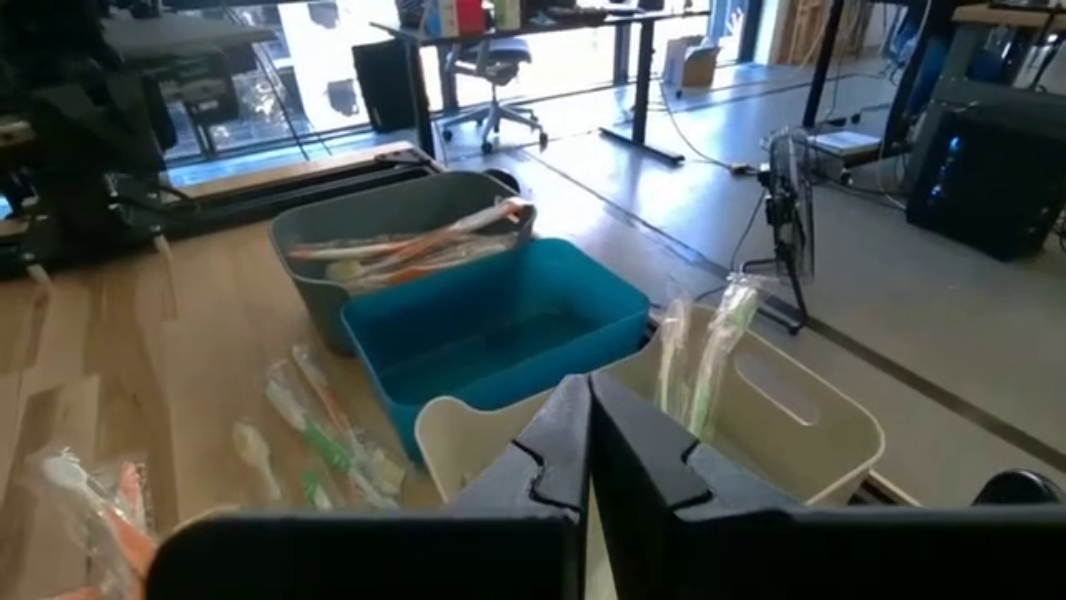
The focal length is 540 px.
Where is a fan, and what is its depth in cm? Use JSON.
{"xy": [787, 174], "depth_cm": 175.4}
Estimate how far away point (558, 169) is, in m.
3.028
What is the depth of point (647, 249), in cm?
225.0
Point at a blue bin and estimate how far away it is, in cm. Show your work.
Location: (475, 334)
Edges: (375, 385), (605, 270)
Apparent size = √((605 − 375)² + (385 − 270)²) = 257 px
True size ≈ 19.1 cm
Depth = focal length × true size / apparent size = 540 × 19.1 / 257 = 40.1 cm
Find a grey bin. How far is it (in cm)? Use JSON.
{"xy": [412, 207], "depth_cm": 51.8}
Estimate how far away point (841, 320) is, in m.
1.846
